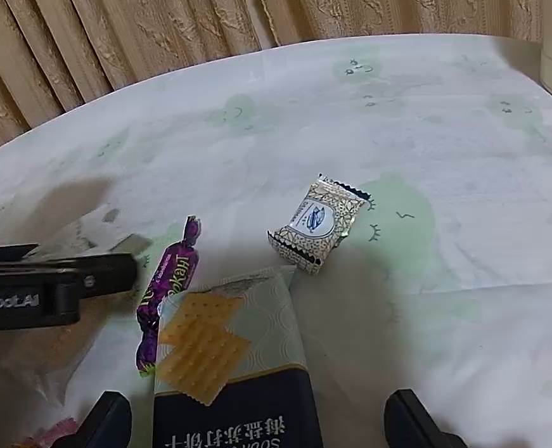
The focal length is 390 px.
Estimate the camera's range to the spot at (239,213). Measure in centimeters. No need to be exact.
About 21 centimeters
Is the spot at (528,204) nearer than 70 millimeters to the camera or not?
No
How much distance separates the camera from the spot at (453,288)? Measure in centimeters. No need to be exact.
About 14 centimeters
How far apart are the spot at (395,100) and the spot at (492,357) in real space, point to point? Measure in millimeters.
About 214 millimeters
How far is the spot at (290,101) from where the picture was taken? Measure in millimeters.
About 315 millimeters
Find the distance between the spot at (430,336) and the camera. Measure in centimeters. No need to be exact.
About 13 centimeters
